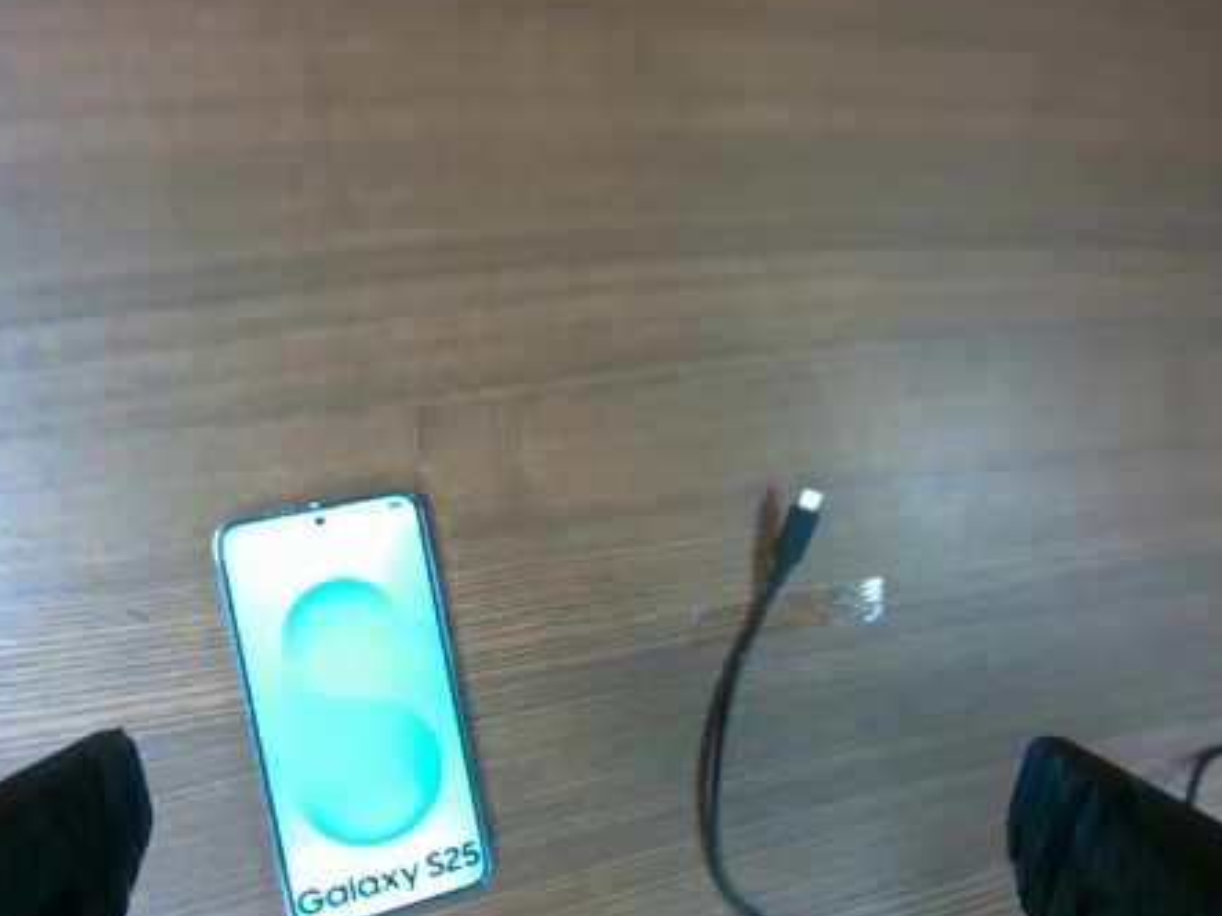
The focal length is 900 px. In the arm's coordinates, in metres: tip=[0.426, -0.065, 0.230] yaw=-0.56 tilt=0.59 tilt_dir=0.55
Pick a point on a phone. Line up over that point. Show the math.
Phone: at (324, 566)
Spot straight below the gripper: (401, 598)
Error right in the picture ≈ -0.026 m
Error up in the picture ≈ 0.012 m
Picture right, in the arm's axes = (cos(yaw), sin(yaw)) = (cos(-0.56), sin(-0.56)) = (0.847, -0.531)
Picture up, in the arm's axes = (-sin(yaw), cos(yaw)) = (0.531, 0.847)
Move = error right · picture right + error up · picture up = -0.026 · (0.847, -0.531) + 0.012 · (0.531, 0.847) = (-0.016, 0.024) m
New position = tip + move = (0.426, -0.065) + (-0.016, 0.024) = (0.410, -0.041) m
Distance to move = √((-0.016)² + 0.024²) = 0.029 m
Already lined up (within 0.02 m)? 0.029 ≥ 0.02, so no
